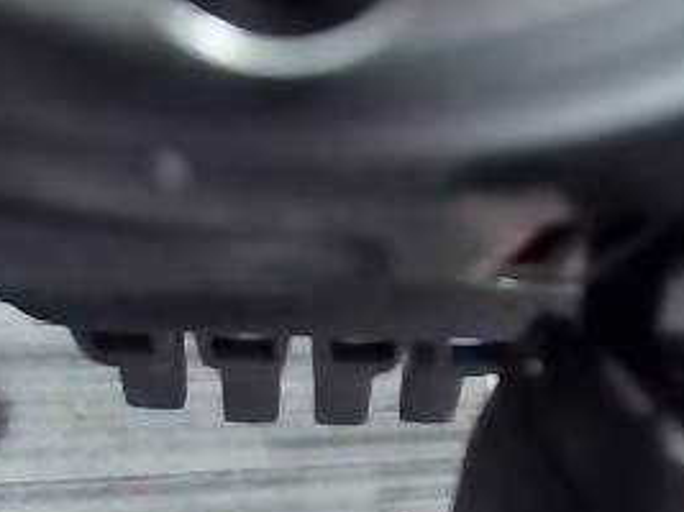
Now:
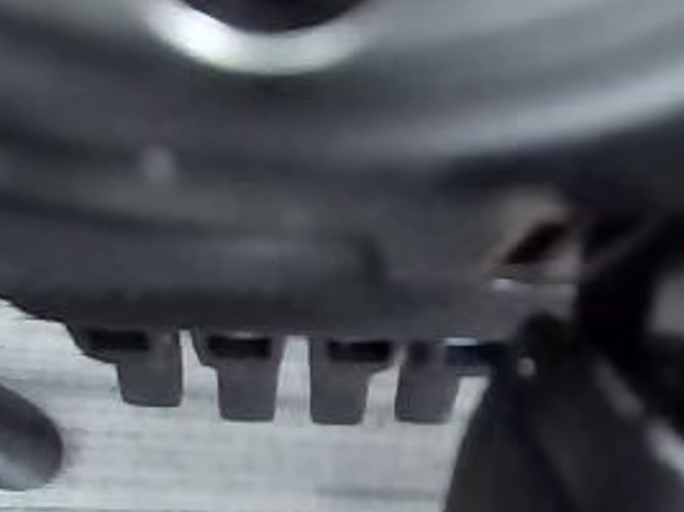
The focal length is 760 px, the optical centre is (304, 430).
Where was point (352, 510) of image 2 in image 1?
[303, 459]
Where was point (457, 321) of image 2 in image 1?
on the gripper
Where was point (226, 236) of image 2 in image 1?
on the gripper
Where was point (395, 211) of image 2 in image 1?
on the gripper
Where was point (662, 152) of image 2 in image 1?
on the gripper
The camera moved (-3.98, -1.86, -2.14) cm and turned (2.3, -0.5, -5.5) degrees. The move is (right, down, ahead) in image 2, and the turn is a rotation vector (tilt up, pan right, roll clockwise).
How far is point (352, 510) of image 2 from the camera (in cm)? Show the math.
Same point in image 1: (303, 459)
Lens distortion: small
Corrected for the turn = (303, 459) rotated by (-2.3, 0.5, 5.5) degrees = (305, 490)
Disparity in x = 305 - 352 = -47 px
Pixels from centre = 305 - 304 = 1 px
Depth = (focal length * move right - pixels from centre * move ahead) / disparity = (760 * (-3.98) - 1 * (-2.14)) / (-47) = (-3024.8 - (-2.14)) / (-47) = -3022.66 / (-47) = 64.3 cm
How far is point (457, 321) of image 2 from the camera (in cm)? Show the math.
Same point in image 1: it moves with the camera, so can't triangulate
Estimated depth: about 8.1 cm
